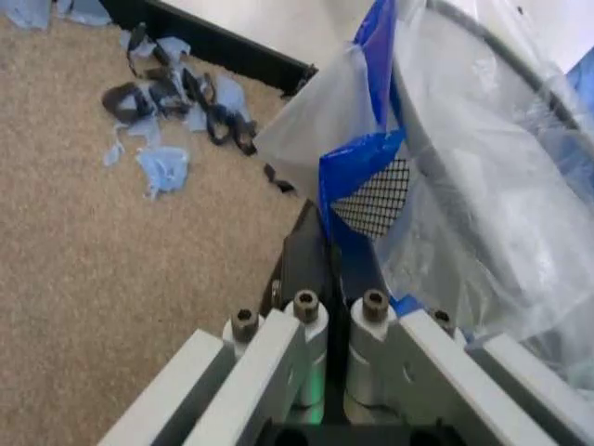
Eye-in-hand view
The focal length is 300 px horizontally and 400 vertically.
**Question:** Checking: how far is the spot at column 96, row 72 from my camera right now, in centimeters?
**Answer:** Roughly 39.3 cm

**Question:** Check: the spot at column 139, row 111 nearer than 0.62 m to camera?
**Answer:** Yes

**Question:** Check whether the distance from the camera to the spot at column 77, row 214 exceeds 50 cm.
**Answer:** No

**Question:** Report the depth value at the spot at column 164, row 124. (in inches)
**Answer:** Roughly 15.8 in

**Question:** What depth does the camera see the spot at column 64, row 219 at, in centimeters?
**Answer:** Roughly 30.9 cm

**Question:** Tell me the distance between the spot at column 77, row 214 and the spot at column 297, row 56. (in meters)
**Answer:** Roughly 0.365 m

